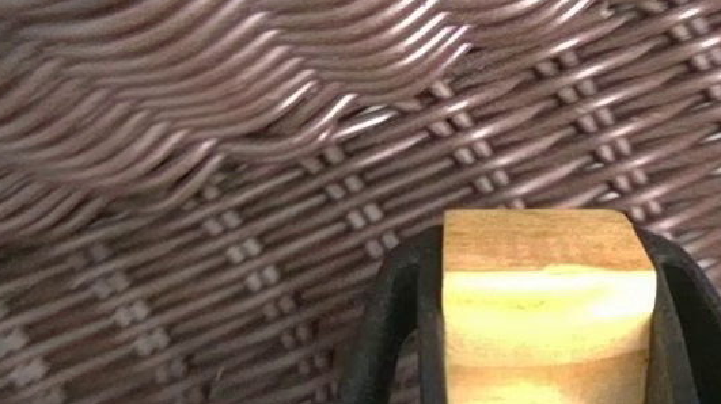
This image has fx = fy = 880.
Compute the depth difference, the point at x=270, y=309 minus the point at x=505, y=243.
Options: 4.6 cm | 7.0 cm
4.6 cm
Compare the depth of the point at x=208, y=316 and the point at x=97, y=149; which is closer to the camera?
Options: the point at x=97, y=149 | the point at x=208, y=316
the point at x=97, y=149
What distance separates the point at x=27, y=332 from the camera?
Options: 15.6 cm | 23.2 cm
15.6 cm
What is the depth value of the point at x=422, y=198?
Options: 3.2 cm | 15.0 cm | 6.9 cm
15.0 cm
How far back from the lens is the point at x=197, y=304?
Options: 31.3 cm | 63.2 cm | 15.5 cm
15.5 cm
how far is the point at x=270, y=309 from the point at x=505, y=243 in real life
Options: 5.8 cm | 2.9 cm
5.8 cm
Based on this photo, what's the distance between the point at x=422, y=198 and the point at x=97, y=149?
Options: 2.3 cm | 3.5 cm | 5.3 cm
5.3 cm
